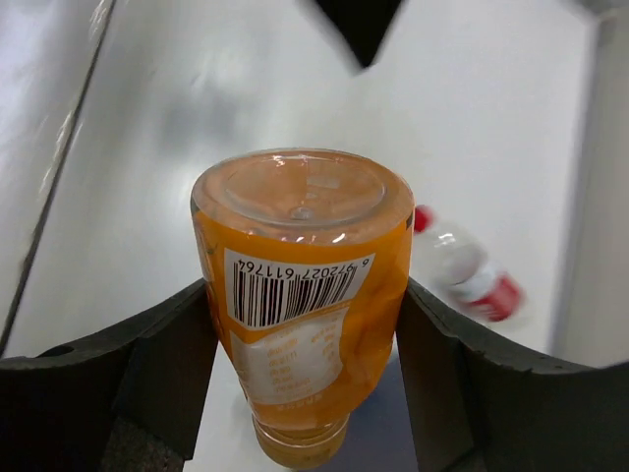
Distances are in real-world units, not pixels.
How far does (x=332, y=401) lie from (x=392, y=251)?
5.4 centimetres

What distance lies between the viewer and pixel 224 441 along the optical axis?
385mm

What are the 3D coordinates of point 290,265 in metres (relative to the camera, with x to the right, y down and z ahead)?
(-0.008, 0.008, 0.089)

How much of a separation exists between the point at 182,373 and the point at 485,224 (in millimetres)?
521

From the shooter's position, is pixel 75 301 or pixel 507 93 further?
pixel 507 93

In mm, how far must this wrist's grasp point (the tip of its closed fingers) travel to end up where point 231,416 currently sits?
304

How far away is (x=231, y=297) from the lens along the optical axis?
10.0 centimetres

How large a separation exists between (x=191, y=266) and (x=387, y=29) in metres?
0.269

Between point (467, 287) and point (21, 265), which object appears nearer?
point (21, 265)

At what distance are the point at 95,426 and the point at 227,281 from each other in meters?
0.041

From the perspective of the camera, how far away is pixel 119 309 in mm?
344

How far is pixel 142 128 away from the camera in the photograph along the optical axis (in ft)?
1.156

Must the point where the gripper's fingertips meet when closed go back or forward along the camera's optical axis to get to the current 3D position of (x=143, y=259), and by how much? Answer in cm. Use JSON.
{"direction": "forward", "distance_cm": 20.4}

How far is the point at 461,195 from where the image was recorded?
52.6 centimetres

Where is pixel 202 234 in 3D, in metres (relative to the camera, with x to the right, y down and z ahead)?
(-0.031, 0.000, 0.099)

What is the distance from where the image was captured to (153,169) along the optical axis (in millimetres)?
357

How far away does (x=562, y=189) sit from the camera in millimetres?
627

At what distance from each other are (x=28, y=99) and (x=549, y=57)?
697 millimetres

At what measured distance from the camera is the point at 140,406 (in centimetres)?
8.0

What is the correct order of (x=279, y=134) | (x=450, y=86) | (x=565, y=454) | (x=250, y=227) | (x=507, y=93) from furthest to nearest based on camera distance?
(x=507, y=93) → (x=450, y=86) → (x=279, y=134) → (x=250, y=227) → (x=565, y=454)

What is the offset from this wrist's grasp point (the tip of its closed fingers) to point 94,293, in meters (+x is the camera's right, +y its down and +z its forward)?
(-0.195, 0.034, 0.187)

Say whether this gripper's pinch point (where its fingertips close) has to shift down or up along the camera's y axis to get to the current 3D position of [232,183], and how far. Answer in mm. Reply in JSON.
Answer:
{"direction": "up", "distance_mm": 34}

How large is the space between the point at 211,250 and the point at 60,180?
0.999 feet

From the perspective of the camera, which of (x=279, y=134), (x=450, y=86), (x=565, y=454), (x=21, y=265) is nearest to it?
(x=565, y=454)

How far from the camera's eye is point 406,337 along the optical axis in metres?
0.123

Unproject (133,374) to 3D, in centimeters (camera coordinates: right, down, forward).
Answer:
(-3.8, 2.8, 7.7)
